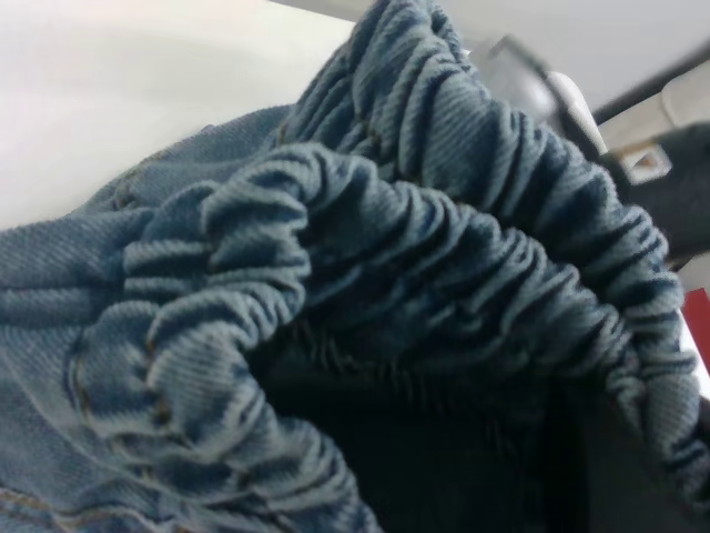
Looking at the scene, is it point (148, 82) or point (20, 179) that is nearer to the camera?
point (20, 179)

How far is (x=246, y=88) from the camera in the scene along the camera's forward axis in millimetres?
471

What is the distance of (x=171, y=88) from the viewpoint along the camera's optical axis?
426 mm

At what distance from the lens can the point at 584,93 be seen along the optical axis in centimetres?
108.5

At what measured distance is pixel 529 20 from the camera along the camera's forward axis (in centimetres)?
82.0

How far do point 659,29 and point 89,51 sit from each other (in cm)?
82.9

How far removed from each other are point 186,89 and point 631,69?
0.842m

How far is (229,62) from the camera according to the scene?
1.541ft

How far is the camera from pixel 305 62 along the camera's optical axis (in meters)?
0.523

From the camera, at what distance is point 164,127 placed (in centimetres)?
41.1

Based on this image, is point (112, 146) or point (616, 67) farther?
point (616, 67)

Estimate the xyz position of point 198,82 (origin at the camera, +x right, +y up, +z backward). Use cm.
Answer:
(-10.6, 12.5, -44.3)

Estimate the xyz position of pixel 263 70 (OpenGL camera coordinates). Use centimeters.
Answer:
(-7.1, 14.7, -48.9)

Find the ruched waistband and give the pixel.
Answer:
[444, 222]

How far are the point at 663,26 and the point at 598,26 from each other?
0.131m

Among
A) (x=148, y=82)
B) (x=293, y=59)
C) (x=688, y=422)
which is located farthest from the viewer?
(x=293, y=59)

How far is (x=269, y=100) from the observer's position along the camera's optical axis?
0.481 m

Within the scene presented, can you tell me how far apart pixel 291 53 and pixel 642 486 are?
18.79 inches
